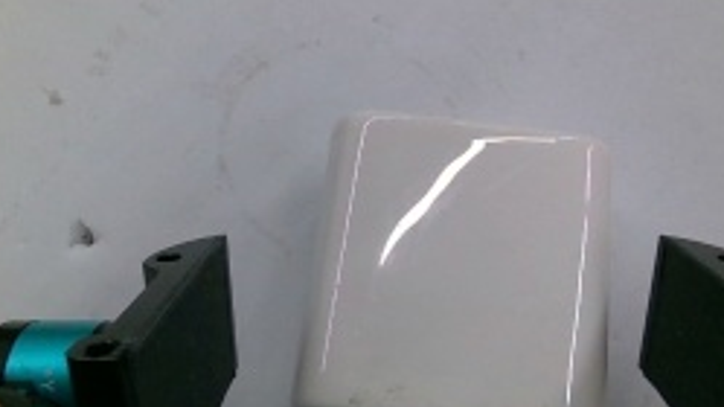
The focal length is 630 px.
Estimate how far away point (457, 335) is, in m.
0.093
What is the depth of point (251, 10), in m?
0.141
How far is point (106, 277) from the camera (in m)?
0.123
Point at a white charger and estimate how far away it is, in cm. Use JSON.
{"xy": [455, 338], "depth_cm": 9.3}
